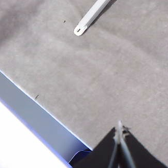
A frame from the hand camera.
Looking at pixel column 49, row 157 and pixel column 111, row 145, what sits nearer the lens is pixel column 111, row 145.
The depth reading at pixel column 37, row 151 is 0.388 m.
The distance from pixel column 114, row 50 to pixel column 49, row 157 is 0.204 m.
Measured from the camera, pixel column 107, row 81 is 0.386 m away.
